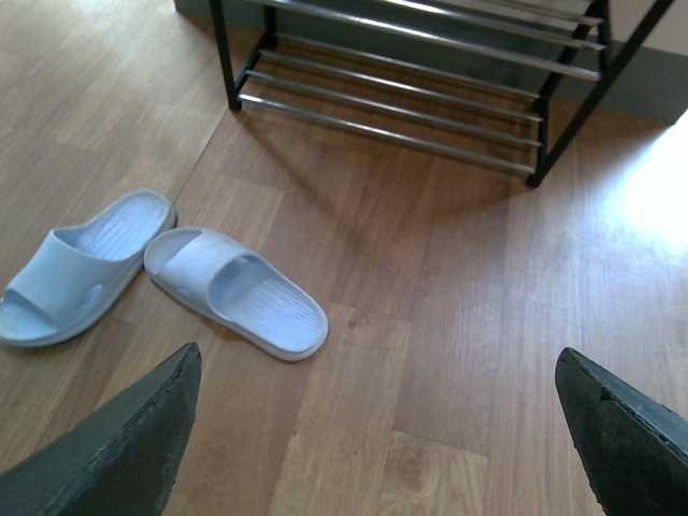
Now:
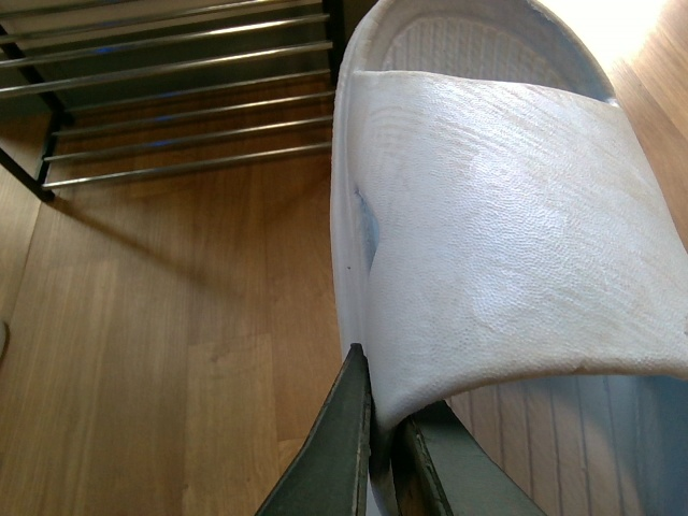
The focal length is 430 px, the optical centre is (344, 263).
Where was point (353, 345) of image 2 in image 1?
on the gripper
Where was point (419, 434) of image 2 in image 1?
on the gripper
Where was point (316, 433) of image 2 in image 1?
on the gripper
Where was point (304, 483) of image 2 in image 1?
on the gripper
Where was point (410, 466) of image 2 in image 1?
on the gripper
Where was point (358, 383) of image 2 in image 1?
on the gripper
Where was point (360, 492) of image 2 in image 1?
on the gripper
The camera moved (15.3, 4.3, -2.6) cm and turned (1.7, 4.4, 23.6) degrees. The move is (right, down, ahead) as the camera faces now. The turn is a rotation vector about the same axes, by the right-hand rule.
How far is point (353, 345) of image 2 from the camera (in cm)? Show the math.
Match in image 1: it moves with the camera, so can't triangulate
Depth ≈ 8.9 cm
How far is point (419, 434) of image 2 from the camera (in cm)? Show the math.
Match in image 1: it moves with the camera, so can't triangulate
Depth ≈ 6.7 cm
